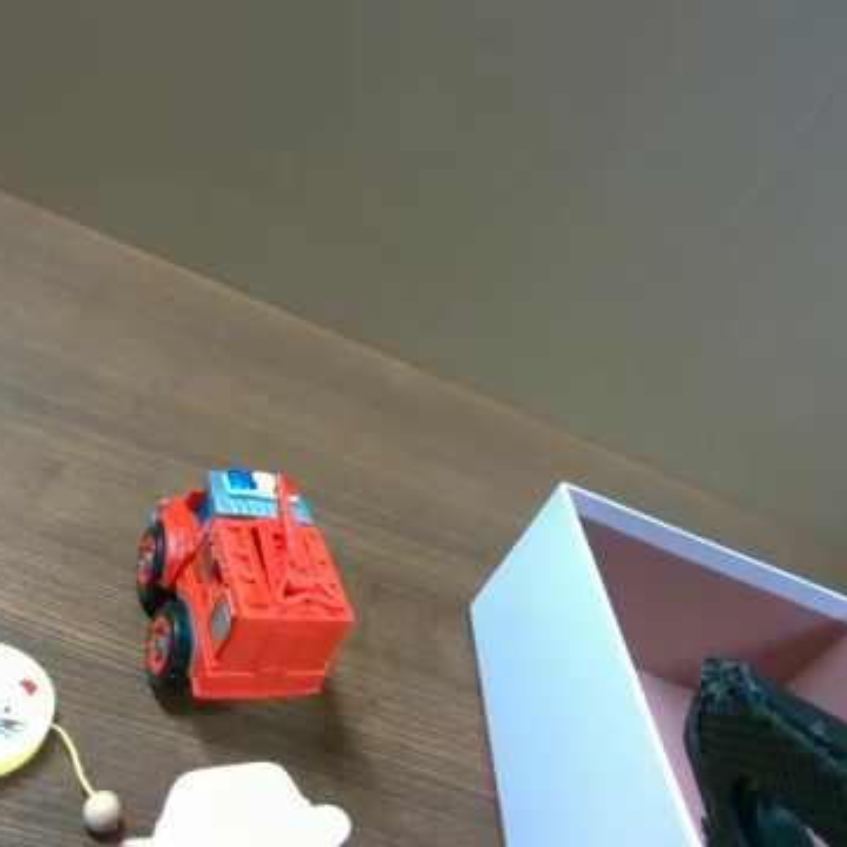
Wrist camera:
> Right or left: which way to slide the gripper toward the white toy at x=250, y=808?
left
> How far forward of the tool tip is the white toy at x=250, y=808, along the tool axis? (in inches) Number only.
3.1
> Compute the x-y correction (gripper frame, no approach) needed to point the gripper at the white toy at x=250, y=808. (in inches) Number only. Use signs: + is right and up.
-0.9, -4.9
